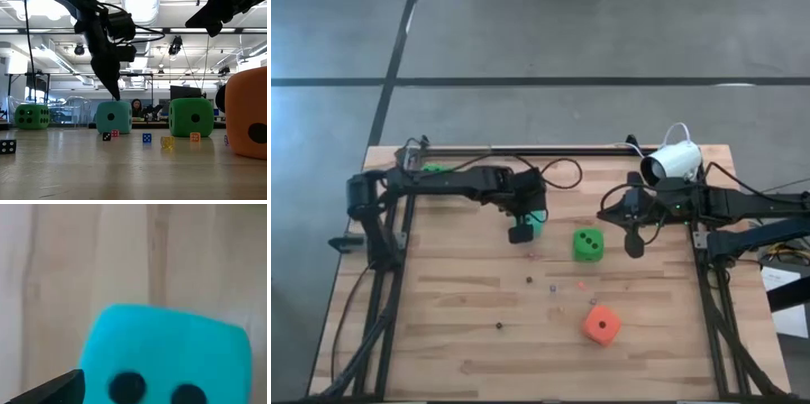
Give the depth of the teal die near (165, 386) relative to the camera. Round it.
11 cm.
